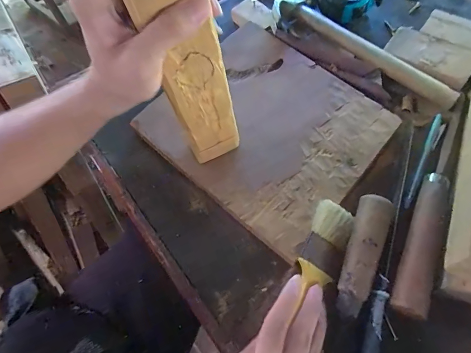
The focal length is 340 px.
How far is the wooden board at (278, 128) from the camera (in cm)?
40.7
